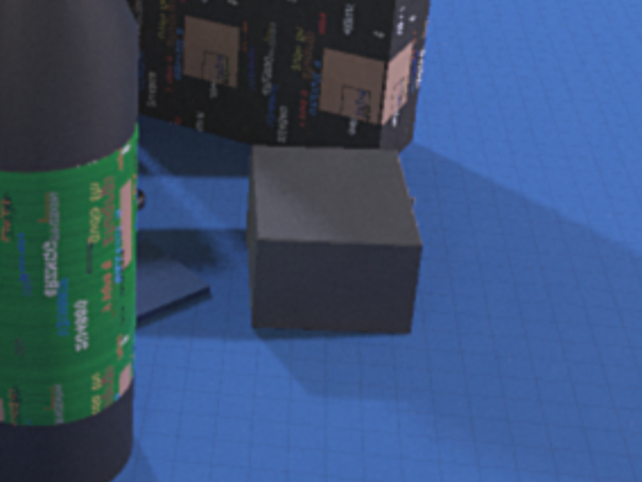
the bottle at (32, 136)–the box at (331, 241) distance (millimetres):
205
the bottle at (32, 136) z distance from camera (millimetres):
428
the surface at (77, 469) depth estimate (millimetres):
511
